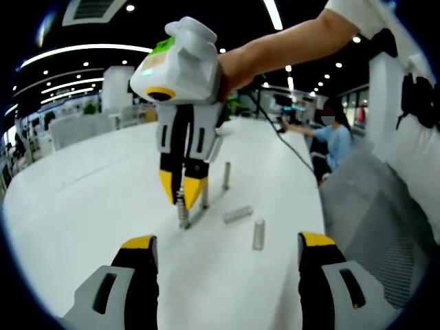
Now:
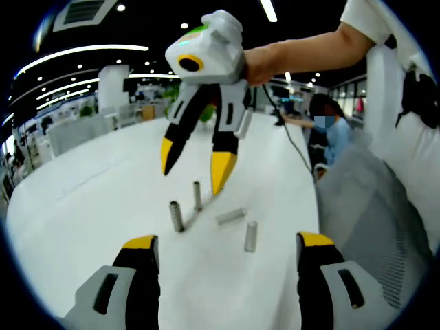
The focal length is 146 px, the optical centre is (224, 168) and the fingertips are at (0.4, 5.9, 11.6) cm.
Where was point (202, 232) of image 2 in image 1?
[208, 229]
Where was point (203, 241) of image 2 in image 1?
[209, 239]
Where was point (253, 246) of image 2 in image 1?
[262, 244]
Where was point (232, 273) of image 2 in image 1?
[237, 271]
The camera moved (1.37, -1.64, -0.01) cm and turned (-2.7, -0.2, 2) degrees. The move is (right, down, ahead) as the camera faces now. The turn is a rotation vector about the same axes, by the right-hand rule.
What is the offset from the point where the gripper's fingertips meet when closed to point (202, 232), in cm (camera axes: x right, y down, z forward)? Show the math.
In image 1: (208, 229)
Lens distortion: too large to triangulate
Estimated depth ≈ 21.1 cm
Right of the camera ≈ -3.5 cm
Down from the camera ≈ 9.9 cm
Offset = (right, down, depth) - fingertips = (-3.5, 9.9, 21.1) - (0.4, 5.9, 11.6) = (-3.9, 4.0, 9.5) cm
Is that point where the fingertips would close? no
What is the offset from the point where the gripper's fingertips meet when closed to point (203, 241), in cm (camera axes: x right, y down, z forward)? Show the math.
In image 1: (209, 239)
Lens distortion: too large to triangulate
Estimated depth ≈ 19.5 cm
Right of the camera ≈ -3.2 cm
Down from the camera ≈ 10.8 cm
Offset = (right, down, depth) - fingertips = (-3.2, 10.8, 19.5) - (0.4, 5.9, 11.6) = (-3.6, 4.9, 7.9) cm
Is that point where the fingertips would close? no
